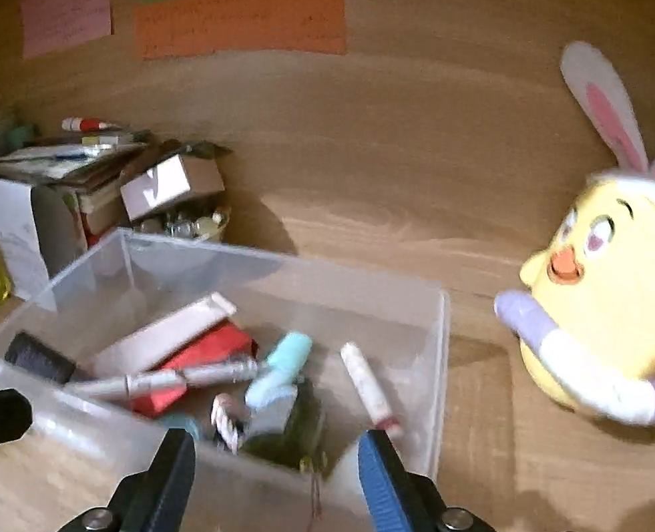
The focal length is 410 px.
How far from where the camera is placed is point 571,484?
0.213 metres

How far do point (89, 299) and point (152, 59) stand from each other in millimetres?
251

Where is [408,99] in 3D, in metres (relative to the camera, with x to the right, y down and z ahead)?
(0.071, -0.143, 0.329)

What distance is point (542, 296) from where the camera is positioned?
26.3 cm

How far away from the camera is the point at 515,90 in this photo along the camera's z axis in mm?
298

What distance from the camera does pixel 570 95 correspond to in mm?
283

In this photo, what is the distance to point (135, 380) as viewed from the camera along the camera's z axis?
0.712ft

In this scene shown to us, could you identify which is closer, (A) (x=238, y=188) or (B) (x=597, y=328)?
(B) (x=597, y=328)

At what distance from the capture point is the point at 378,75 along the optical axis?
325 mm

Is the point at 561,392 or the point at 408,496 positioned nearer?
the point at 408,496

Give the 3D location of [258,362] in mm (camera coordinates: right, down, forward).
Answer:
(-45, 63, 263)

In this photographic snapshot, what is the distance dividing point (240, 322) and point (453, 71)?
0.272 meters

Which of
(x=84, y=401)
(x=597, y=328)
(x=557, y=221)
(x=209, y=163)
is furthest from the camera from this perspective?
(x=209, y=163)

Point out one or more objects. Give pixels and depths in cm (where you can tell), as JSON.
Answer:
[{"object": "teal tube", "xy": [281, 363], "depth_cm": 27.1}, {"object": "silver pen", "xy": [174, 377], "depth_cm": 22.7}, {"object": "clear plastic bin", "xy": [281, 261]}]

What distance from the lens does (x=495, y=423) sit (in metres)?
0.259

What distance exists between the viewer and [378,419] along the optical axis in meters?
0.239

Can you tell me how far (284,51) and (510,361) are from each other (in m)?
0.325

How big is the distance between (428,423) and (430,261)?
0.237 metres
